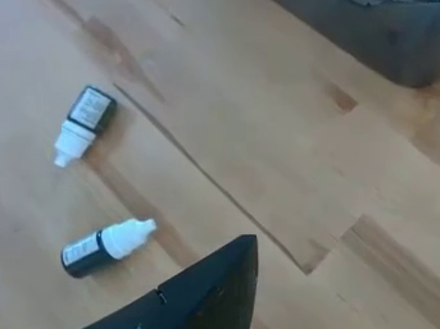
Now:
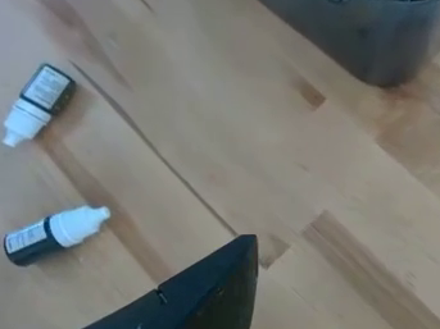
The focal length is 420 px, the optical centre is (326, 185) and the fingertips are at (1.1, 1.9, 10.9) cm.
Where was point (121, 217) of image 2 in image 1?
[166, 229]
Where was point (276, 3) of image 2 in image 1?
[303, 10]
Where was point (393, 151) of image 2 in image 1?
[428, 151]
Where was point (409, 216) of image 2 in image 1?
out of view
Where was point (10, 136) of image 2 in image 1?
[61, 157]
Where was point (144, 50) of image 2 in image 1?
[179, 67]
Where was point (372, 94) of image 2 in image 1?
[405, 94]
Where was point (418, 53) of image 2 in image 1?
out of view
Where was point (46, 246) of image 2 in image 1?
[99, 258]
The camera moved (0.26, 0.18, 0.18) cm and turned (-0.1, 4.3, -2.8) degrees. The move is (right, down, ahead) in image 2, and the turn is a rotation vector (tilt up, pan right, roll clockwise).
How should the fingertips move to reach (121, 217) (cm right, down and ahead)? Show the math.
Same point in image 1: (166, 229)
Lens distortion: small
With the camera's turn undone = (166, 229) rotated by (0.1, -4.3, 2.8) degrees = (127, 221)
Shift in x = 127 - 121 = 6 px, too small to triangulate
Depth by eye ≈ 21.9 cm
Right of the camera = (x - centre x) × depth / focal length = (121 - 326) × 21.9 / 420 = -10.7 cm
Down from the camera = (y - centre y) × depth / focal length = (217 - 185) × 21.9 / 420 = 1.7 cm
Offset = (right, down, depth) - fingertips = (-10.7, 1.7, 21.9) - (1.1, 1.9, 10.9) = (-11.8, -0.2, 11.0) cm
Is that point where the fingertips would close? no
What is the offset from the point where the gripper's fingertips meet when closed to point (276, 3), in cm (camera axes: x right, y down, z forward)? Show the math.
Same point in image 1: (303, 10)
Lens distortion: small
With the camera's turn undone = (303, 10) rotated by (0.1, -4.3, 2.8) degrees = (280, 6)
Shift in x = 280 - 276 = 4 px, too small to triangulate
Depth by eye ≈ 23.1 cm
Right of the camera = (x - centre x) × depth / focal length = (276 - 326) × 23.1 / 420 = -2.8 cm
Down from the camera = (y - centre y) × depth / focal length = (3 - 185) × 23.1 / 420 = -10.0 cm
Offset = (right, down, depth) - fingertips = (-2.8, -10.0, 23.1) - (1.1, 1.9, 10.9) = (-3.9, -11.9, 12.2) cm
Is that point where the fingertips would close? no
